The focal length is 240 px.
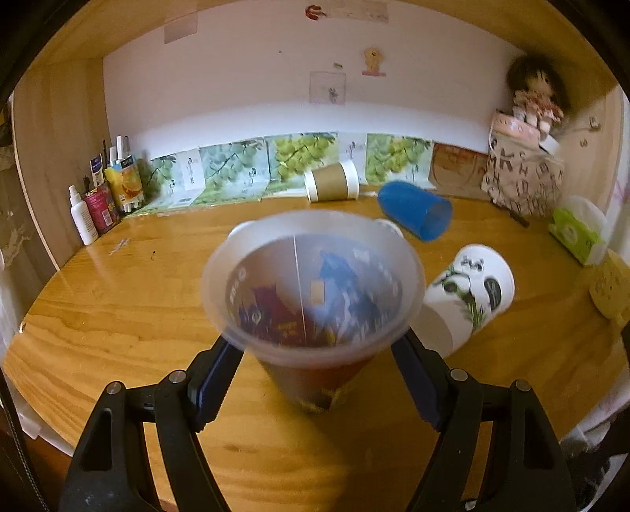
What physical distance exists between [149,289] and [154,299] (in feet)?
0.08

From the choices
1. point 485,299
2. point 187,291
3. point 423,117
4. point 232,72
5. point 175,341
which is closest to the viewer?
point 485,299

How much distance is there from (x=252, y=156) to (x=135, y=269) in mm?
324

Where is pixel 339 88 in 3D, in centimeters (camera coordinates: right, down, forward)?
(4.6, -33.9, 37.9)

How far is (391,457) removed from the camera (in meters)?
0.11

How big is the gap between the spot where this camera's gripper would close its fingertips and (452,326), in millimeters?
92

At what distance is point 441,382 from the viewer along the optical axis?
0.07 meters

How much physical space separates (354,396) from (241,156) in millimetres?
480

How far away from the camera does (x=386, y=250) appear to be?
4.51 inches

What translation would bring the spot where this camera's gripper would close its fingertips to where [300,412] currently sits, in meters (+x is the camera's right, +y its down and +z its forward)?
(-0.010, 0.067, 0.012)

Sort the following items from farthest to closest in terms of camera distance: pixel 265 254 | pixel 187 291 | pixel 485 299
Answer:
1. pixel 187 291
2. pixel 485 299
3. pixel 265 254

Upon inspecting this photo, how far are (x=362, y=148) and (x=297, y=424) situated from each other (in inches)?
19.06

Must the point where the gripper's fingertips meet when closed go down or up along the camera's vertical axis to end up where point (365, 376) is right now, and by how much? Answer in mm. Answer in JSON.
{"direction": "down", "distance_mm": 49}

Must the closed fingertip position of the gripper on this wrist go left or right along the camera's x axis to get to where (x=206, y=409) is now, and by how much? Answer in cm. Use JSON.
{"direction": "left", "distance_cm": 3.6}

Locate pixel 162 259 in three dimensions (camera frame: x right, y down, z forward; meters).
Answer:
(-0.211, -0.005, 0.286)

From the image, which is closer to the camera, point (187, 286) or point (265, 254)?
point (265, 254)

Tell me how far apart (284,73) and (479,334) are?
0.51 metres

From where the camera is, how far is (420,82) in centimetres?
35.8

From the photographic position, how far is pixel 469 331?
14.3 cm

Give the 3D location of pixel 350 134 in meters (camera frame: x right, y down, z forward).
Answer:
(0.070, -0.262, 0.438)

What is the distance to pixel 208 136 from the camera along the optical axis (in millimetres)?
427

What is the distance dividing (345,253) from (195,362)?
8.8 cm

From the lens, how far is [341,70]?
1.163ft

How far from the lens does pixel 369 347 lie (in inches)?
2.85

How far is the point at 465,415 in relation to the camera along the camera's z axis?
0.05 m

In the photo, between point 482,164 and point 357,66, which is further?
point 482,164

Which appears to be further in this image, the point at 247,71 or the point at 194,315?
the point at 247,71
